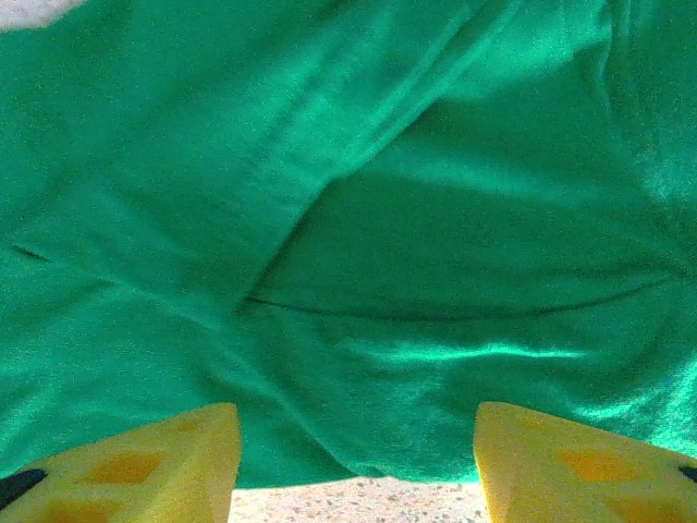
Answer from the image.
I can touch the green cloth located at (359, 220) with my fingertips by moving 0.2 cm right, 2.2 cm up and 6.8 cm forward.
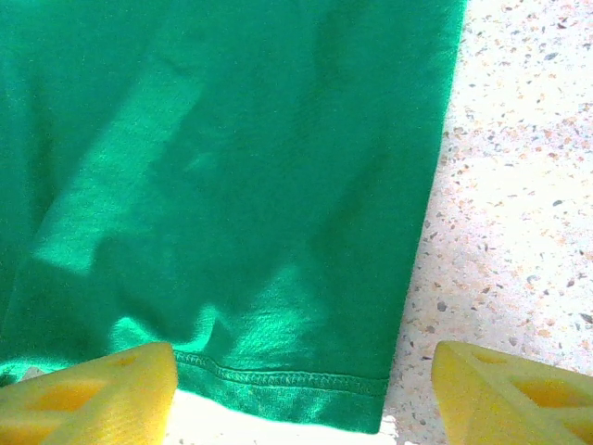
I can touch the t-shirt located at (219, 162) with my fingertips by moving 4.0 cm left, 2.3 cm up and 10.1 cm forward.
